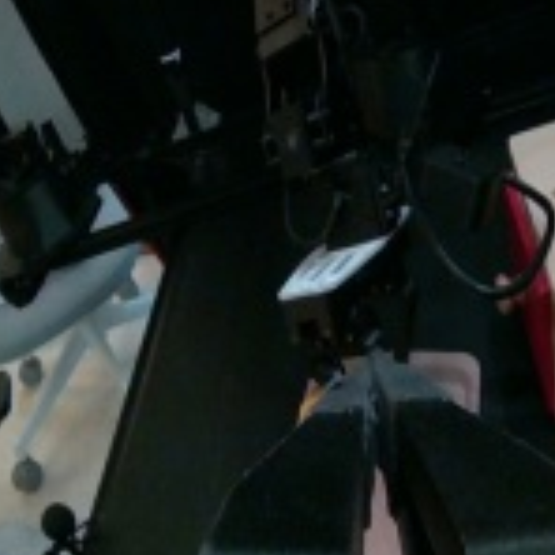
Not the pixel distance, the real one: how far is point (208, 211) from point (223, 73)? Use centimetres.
approx 21.3cm
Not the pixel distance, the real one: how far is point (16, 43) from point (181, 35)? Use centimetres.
approx 59.2cm
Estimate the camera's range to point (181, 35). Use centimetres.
Looks like 92.3cm.
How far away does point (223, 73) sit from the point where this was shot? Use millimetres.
Roughly 943mm.
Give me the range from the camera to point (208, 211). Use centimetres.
81.7cm from the camera.
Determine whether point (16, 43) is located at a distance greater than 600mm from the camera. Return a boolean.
True
